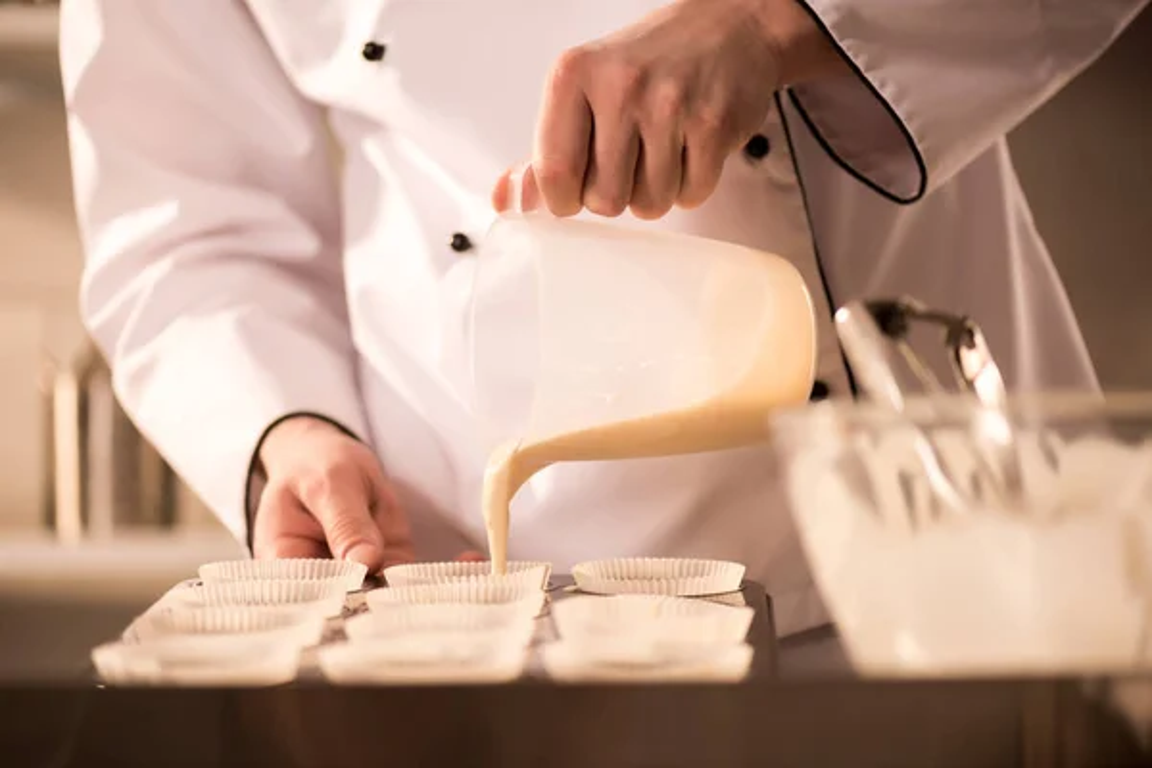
The camera is separated from the plastic pitcher by thirty-nine inches.
The depth of the paper cupcake liner at (646, 669) is thirty-one inches.
In the real world, the longest dimension of the paper cupcake liner at (646, 669) is about three inches.
The plastic pitcher has a width of four inches.
